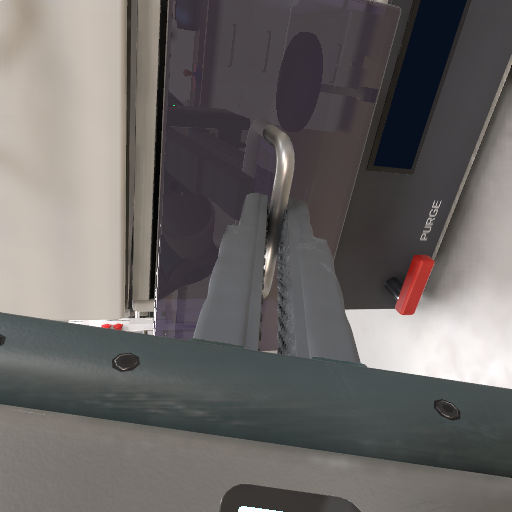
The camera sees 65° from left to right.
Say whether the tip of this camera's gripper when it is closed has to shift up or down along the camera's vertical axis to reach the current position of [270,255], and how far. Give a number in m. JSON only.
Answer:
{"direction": "down", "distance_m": 0.019}

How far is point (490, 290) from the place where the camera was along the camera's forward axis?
12.25 inches

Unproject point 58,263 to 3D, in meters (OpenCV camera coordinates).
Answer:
(-0.128, 0.005, 0.260)

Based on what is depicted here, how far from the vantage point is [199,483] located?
5.3 centimetres

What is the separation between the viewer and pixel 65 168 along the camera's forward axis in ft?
0.77

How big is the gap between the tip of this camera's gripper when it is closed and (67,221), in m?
0.13

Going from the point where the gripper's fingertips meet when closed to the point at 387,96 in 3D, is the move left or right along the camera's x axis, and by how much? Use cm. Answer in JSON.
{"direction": "right", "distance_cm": 7.9}

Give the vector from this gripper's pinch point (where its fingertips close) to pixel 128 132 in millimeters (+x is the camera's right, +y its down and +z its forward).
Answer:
(-86, -56, 37)

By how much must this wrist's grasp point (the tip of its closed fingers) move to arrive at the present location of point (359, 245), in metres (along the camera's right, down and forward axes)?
(0.074, 0.011, 0.115)

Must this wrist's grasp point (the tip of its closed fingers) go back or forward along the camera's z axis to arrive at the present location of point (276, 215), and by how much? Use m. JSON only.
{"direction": "back", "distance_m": 0.023}

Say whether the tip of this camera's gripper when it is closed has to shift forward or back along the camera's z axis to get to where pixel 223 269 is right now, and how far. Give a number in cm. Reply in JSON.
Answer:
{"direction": "back", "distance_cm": 8.0}

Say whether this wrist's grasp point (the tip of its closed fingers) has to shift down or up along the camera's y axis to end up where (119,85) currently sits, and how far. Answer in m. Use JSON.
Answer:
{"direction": "up", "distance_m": 0.074}

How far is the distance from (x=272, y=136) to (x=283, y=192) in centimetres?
2.8

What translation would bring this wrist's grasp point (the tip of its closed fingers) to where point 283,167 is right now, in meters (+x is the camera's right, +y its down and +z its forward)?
(0.003, -0.019, -0.033)

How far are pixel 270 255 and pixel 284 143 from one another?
52 millimetres

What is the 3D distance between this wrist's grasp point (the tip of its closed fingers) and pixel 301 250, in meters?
0.06

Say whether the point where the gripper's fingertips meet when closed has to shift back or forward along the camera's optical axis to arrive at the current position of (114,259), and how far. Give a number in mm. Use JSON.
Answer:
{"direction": "forward", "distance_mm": 61}

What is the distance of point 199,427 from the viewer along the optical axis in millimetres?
63

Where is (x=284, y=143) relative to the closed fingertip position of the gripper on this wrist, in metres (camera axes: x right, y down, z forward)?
(0.004, -0.030, -0.031)
